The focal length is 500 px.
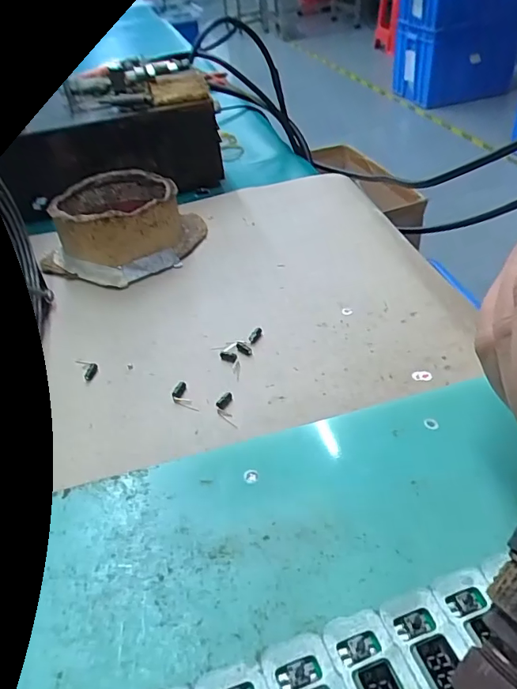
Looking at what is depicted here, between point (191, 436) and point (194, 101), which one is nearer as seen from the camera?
point (191, 436)

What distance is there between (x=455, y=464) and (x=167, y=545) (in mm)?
98

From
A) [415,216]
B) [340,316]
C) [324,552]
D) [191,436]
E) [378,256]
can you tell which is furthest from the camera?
[415,216]

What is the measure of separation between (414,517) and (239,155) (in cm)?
40.6

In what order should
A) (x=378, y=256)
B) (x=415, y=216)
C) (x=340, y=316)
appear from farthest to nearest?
(x=415, y=216)
(x=378, y=256)
(x=340, y=316)

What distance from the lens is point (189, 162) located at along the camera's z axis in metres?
0.41

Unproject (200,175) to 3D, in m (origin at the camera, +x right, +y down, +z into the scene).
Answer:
(-0.049, -0.142, 0.416)

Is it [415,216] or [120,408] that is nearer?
[120,408]

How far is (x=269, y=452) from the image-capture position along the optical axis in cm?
17.1

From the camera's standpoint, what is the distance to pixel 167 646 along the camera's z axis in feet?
0.40

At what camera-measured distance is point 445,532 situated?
15.0 centimetres

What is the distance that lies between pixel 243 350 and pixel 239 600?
14.8cm

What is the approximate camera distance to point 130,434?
230mm

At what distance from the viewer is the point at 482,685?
88mm

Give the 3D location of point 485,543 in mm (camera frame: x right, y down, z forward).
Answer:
(67, 59, 147)

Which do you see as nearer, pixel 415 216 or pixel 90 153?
pixel 90 153

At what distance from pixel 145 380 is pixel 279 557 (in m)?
0.14

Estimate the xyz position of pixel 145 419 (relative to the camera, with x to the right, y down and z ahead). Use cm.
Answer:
(-5.4, 3.6, 23.7)

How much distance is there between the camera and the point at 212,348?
0.27m

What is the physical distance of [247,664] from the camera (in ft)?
0.40

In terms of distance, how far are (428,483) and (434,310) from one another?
13.6cm

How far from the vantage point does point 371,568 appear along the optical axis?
14.0 cm

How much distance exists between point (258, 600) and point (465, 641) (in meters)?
0.05
